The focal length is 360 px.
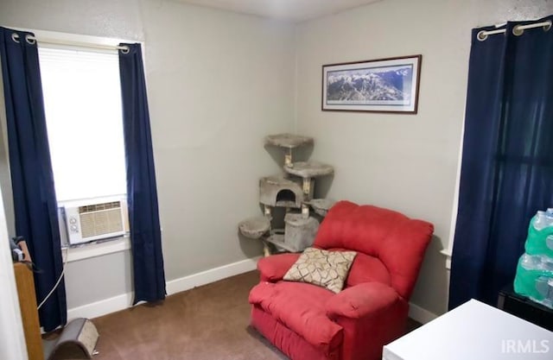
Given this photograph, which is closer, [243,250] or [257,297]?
[257,297]

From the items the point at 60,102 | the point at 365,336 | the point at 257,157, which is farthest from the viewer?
the point at 257,157

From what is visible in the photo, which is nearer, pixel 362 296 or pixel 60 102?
pixel 362 296

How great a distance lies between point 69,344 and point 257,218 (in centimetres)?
180

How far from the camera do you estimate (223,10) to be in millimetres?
3033

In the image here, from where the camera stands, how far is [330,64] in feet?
10.5

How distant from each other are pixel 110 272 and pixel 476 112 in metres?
2.86

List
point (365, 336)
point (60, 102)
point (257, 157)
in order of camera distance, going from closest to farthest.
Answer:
point (365, 336)
point (60, 102)
point (257, 157)

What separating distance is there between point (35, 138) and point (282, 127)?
211 cm

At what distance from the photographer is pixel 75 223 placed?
2584 millimetres

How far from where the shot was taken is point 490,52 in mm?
2037

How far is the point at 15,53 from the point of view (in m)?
2.18

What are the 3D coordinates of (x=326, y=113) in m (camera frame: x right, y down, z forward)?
(0.47, -0.62, 3.33)

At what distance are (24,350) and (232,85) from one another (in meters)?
2.40

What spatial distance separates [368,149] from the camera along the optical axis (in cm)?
299

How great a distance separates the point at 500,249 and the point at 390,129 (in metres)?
1.15

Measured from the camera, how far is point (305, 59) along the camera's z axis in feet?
11.4

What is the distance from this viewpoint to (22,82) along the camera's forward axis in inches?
87.3

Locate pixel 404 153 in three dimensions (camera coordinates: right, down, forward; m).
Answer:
(0.98, -0.20, 2.72)

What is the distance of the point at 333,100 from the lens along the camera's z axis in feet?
10.6

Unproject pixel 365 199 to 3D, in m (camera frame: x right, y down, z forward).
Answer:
(0.77, 0.17, 3.09)

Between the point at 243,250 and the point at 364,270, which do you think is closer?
the point at 364,270

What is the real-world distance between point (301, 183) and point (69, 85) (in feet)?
6.82
